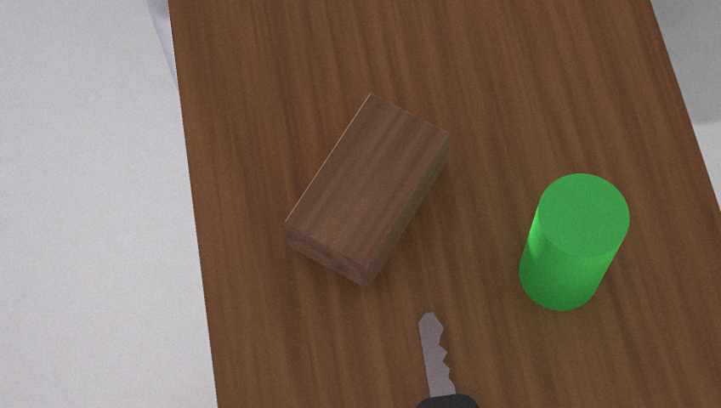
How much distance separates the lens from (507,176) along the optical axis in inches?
15.14

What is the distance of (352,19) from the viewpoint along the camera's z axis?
1.351 feet

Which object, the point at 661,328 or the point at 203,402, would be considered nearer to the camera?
the point at 661,328

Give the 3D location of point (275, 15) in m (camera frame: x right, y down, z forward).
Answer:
(-0.032, -0.071, 0.413)

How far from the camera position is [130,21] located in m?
1.125

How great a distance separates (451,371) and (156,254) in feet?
2.298

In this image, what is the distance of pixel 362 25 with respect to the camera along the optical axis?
411 millimetres

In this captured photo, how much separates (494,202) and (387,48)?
0.073m

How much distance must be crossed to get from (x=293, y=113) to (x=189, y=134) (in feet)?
0.126

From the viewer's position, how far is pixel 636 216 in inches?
14.86

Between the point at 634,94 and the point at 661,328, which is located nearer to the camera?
the point at 661,328

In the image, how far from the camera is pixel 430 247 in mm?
374

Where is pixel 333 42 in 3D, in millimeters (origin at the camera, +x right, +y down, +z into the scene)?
(-10, -61, 408)

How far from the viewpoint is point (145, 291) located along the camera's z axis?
1.007m

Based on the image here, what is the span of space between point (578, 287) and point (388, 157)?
75 mm

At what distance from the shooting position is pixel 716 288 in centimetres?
36.6

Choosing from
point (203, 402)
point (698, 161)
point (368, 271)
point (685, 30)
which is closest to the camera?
point (368, 271)
